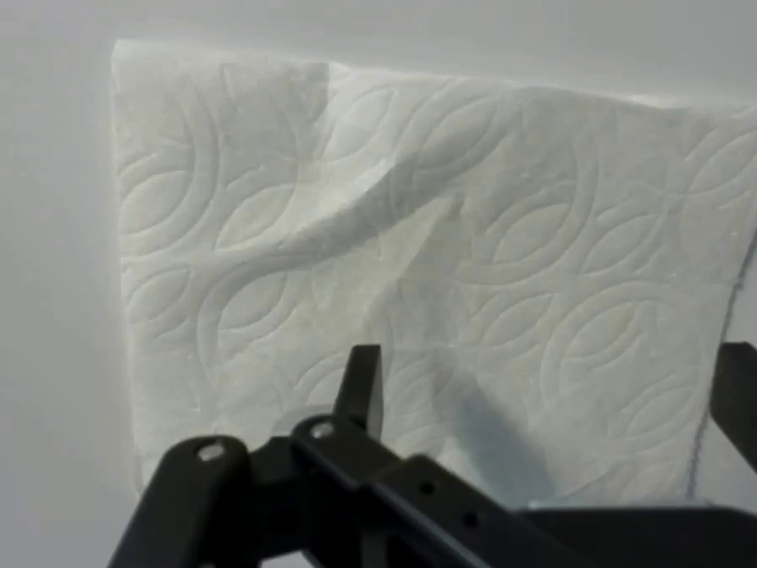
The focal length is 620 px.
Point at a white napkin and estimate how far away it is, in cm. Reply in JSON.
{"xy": [490, 225], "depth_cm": 17.7}
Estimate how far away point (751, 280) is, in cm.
19.1
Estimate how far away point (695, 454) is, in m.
0.210
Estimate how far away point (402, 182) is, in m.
0.172
